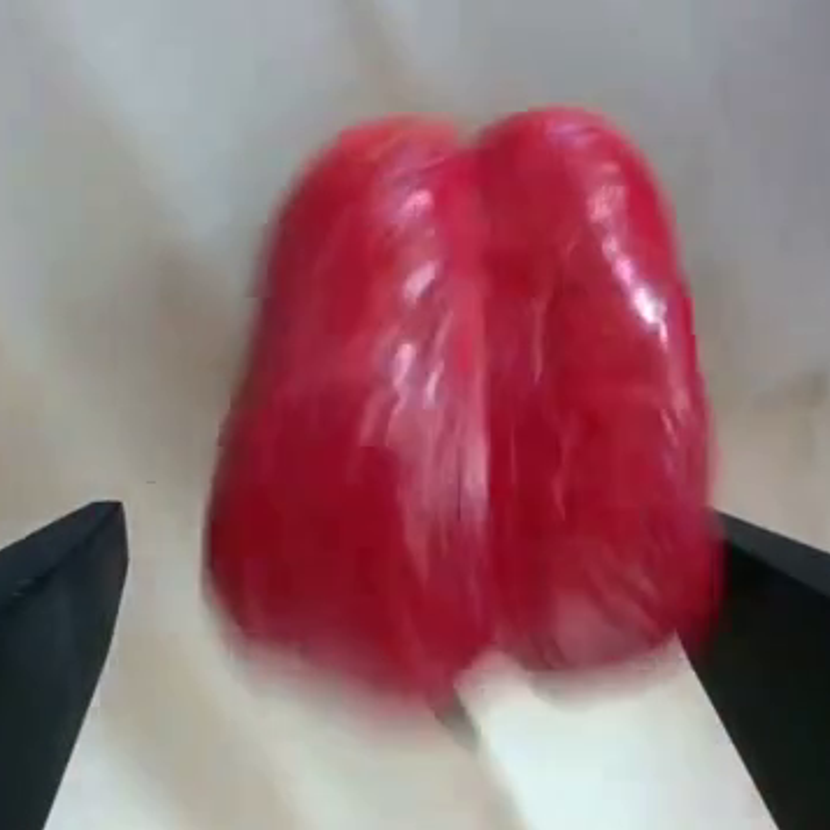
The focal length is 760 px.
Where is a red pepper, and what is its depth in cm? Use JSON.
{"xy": [459, 512], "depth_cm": 8.6}
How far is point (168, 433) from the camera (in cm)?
14.5
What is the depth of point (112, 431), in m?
0.146
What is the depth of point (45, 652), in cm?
8.3
